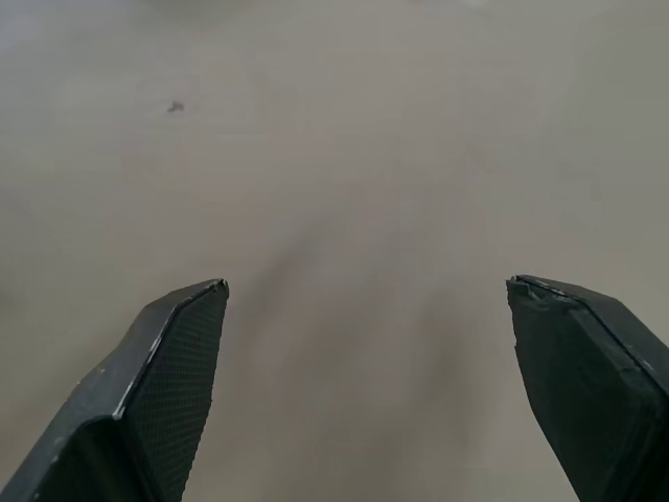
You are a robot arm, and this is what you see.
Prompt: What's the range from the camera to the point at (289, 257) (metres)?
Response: 0.157m

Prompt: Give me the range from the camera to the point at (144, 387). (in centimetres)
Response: 6.0cm

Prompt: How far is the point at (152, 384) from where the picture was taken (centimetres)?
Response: 6.2cm

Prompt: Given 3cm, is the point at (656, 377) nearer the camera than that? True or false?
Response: False

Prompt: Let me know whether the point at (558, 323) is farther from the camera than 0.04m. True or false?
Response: True

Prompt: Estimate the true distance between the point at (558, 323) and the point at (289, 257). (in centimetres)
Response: 10.0cm

